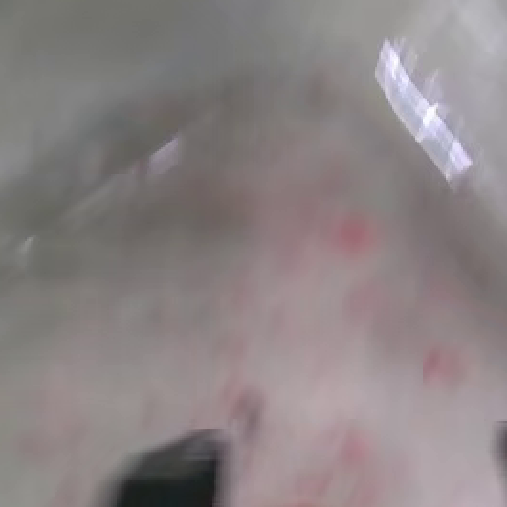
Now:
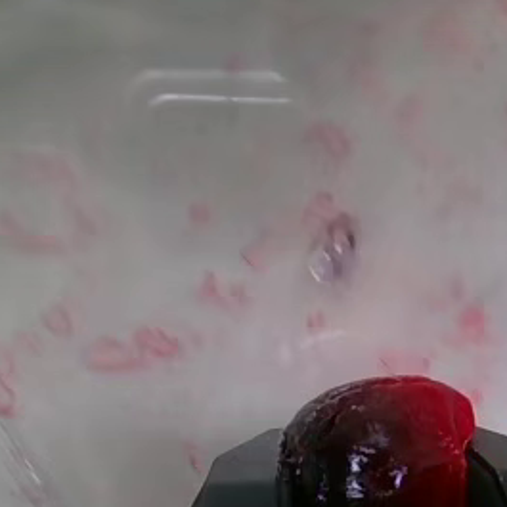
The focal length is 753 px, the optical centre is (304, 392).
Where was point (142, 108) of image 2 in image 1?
[104, 351]
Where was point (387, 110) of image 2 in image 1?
[264, 320]
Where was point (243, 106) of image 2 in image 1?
[169, 337]
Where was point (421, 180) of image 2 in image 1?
[297, 360]
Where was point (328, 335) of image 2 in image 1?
[255, 475]
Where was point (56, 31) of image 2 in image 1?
[42, 316]
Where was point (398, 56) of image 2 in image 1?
[264, 286]
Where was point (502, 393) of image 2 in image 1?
[387, 491]
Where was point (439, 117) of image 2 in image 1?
[299, 318]
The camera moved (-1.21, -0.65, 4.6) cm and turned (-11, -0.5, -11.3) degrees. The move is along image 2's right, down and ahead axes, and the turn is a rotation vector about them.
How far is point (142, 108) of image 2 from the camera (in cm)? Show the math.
Match in image 1: (104, 351)
Lens distortion: small
Corrected for the turn = (104, 351) rotated by (11, 0.5, 11.3) degrees = (131, 164)
Shift in y = 164 - 108 = 56 px
Pixels from centre = 164 - 392 = -228 px
Depth = (focal length * move down - pixels from centre * move ahead) / shift = (753 * (-0.65) - (-228) * 4.6) / 56 = (-489.45 - (-1048.8)) / 56 = 559.35 / 56 = 10.0 cm
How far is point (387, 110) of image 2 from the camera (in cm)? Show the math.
Match in image 1: (264, 320)
Lens distortion: small
Corrected for the turn = (264, 320) rotated by (11, 0.5, 11.3) degrees = (299, 164)
Shift in x = 299 - 387 = -88 px
Pixels from centre = 299 - 304 = -5 px
Depth = (focal length * move right - pixels from centre * move ahead) / shift = (753 * (-1.21) - (-5) * 4.6) / (-88) = (-911.13 - (-23)) / (-88) = -888.13 / (-88) = 10.1 cm
